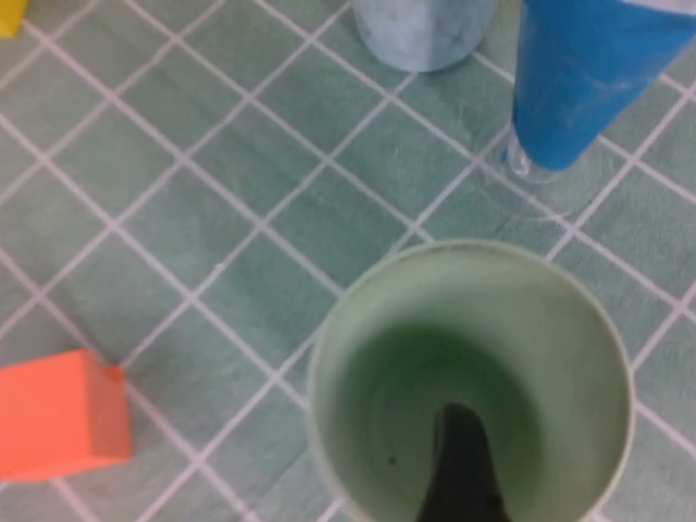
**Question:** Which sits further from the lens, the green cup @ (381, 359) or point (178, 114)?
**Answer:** point (178, 114)

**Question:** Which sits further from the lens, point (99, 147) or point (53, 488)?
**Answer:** point (99, 147)

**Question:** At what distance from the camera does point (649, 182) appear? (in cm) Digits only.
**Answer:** 28.2

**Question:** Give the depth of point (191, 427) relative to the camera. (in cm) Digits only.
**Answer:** 25.4

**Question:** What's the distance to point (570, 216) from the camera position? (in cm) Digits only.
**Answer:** 27.8

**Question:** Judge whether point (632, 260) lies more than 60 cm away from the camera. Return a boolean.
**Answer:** false

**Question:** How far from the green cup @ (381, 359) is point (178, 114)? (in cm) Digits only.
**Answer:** 15.6

